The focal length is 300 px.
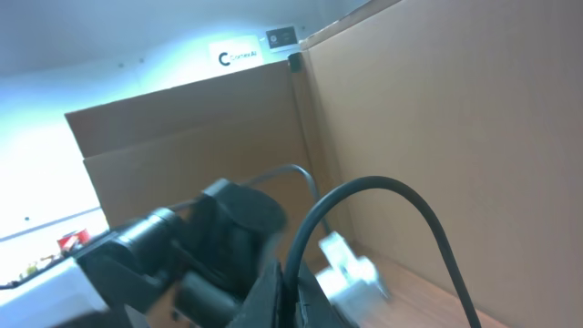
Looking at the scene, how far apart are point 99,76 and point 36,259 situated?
1.289 meters

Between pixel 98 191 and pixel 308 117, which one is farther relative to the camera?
pixel 308 117

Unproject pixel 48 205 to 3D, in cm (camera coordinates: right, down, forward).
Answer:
(-163.5, 28.6, 199.2)

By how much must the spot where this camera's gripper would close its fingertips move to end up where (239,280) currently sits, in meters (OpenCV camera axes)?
(-0.038, 0.055, 0.132)

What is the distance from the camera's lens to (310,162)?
1102 millimetres

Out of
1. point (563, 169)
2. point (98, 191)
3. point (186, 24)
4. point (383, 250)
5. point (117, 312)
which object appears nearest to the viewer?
point (117, 312)

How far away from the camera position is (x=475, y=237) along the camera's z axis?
2.225 feet

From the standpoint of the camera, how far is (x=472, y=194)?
0.650 metres

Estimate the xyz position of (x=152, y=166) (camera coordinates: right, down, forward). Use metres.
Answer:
(-0.427, 0.009, 0.925)

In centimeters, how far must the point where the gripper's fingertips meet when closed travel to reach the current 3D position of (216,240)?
14.1

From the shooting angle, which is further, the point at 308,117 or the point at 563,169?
the point at 308,117

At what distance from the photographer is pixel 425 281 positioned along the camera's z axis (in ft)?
2.855

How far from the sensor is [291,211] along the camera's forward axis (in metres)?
1.087

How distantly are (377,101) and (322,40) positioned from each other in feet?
0.983

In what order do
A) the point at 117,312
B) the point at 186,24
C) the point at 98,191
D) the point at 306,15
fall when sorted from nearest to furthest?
1. the point at 117,312
2. the point at 98,191
3. the point at 186,24
4. the point at 306,15

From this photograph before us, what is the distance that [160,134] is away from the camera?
0.929 m

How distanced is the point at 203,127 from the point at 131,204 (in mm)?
328

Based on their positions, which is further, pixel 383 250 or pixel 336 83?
pixel 383 250

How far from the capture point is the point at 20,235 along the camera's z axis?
1897 millimetres

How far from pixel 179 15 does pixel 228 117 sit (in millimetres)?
1639

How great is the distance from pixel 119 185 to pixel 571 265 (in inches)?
43.00

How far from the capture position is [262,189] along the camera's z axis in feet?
3.432

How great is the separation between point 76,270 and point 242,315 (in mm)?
243

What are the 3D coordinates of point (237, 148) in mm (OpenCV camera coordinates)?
(-174, -49, 1005)

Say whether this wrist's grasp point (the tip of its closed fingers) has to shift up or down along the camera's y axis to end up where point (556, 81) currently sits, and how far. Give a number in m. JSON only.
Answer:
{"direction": "up", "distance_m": 0.163}

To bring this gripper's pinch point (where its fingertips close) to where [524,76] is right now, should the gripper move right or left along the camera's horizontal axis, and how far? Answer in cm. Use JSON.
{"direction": "right", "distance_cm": 39.7}

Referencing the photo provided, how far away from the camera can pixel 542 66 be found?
46.6cm
